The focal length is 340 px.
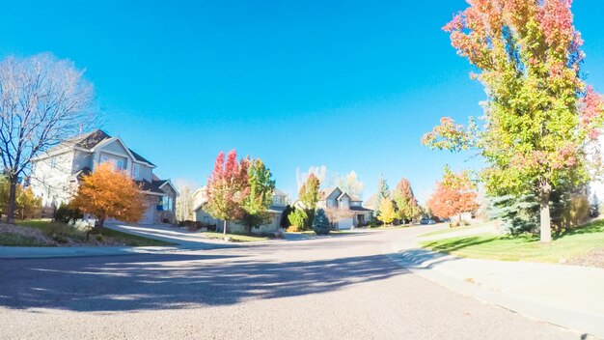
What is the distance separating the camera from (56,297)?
19.0ft

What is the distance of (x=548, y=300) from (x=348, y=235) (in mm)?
36627

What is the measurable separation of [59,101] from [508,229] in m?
27.5

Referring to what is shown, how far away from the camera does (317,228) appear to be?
4197cm

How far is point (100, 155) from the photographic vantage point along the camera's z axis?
104 ft

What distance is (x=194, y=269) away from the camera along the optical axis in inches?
407

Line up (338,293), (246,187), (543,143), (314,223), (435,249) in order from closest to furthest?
(338,293), (543,143), (435,249), (246,187), (314,223)

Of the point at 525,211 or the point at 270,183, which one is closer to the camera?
the point at 525,211

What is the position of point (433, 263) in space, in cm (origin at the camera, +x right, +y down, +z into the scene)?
(480, 339, 1222)

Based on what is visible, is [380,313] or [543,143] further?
[543,143]

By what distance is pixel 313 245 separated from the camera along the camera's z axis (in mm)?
23562

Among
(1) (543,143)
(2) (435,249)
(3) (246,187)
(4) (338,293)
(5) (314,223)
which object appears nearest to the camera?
(4) (338,293)

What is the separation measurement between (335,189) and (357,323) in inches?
2499

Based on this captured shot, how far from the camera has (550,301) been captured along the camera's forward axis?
5930 millimetres

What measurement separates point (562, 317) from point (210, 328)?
520 centimetres

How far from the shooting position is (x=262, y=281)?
8.15 m

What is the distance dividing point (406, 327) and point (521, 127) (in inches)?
438

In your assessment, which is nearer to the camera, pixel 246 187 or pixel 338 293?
pixel 338 293

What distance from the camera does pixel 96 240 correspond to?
18.4 m

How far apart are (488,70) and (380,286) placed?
36.5 feet

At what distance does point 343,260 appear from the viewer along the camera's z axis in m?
13.8

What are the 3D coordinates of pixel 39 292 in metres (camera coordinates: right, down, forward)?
(-4.84, 2.25, 6.18)

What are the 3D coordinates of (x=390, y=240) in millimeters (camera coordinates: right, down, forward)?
(7547, 6062, 28688)
